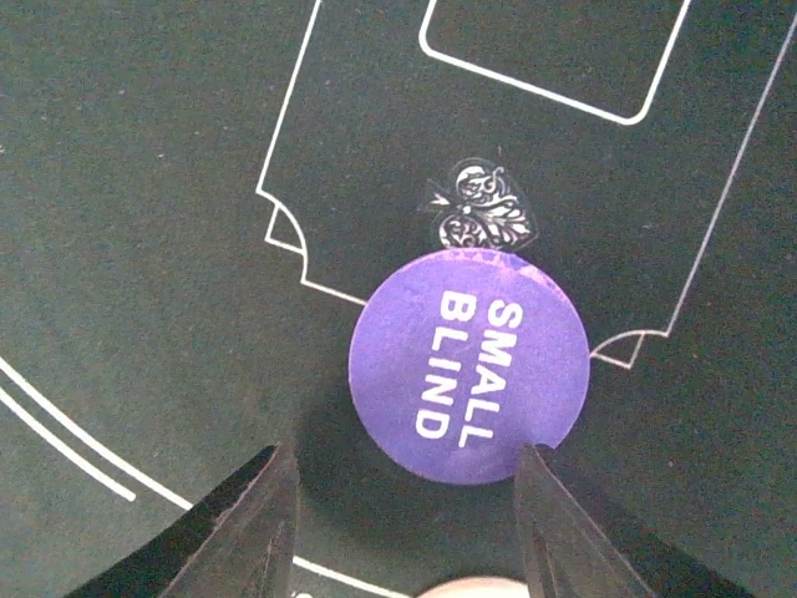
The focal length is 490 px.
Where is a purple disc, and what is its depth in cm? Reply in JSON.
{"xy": [468, 355], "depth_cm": 9.2}
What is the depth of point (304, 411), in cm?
10.1
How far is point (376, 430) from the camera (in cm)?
9.5
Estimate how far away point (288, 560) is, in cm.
8.8
